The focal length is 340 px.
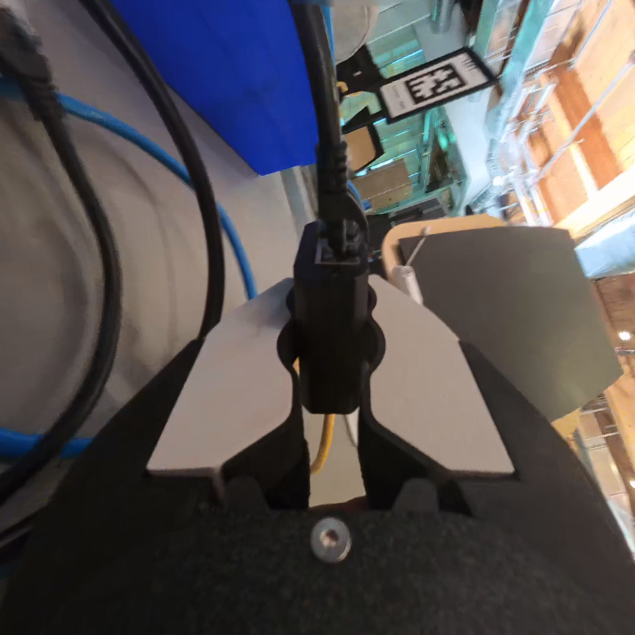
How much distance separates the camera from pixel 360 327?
0.331ft

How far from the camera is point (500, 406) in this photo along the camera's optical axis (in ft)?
0.241

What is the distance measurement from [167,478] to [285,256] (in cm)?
36.1

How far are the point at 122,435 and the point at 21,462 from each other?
0.145ft

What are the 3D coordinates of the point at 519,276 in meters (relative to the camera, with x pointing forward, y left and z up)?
(0.500, -0.313, 0.064)

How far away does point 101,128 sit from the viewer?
0.165m

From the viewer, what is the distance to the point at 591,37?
3159 mm

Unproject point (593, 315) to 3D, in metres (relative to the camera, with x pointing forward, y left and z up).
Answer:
(0.567, -0.486, 0.004)

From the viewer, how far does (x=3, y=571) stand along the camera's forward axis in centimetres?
8.7

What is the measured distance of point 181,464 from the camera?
0.065m

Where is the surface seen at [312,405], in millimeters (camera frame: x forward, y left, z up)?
(110, 1, -29)

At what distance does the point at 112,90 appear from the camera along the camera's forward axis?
181 mm

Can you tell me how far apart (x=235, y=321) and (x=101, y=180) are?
111mm

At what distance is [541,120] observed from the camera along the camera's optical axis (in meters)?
4.418

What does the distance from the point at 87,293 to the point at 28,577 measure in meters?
0.103

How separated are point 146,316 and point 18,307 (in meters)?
0.052

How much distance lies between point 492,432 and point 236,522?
5.1 centimetres

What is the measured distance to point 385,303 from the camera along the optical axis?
4.28 inches
